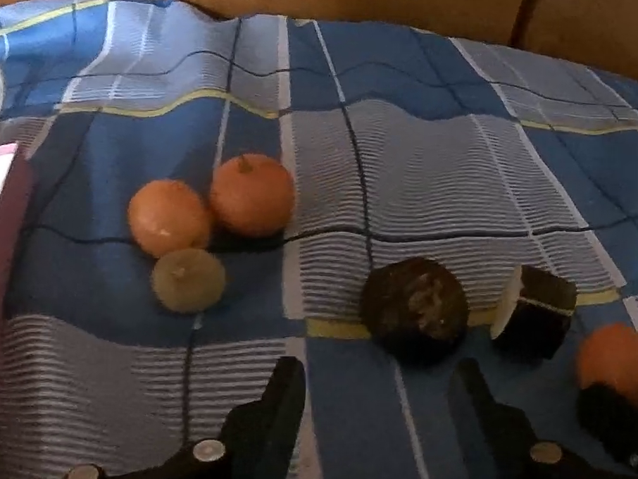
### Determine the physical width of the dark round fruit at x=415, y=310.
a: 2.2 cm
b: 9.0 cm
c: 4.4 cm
c: 4.4 cm

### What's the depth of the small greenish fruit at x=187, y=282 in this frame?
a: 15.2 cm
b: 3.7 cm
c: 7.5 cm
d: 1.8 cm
a: 15.2 cm

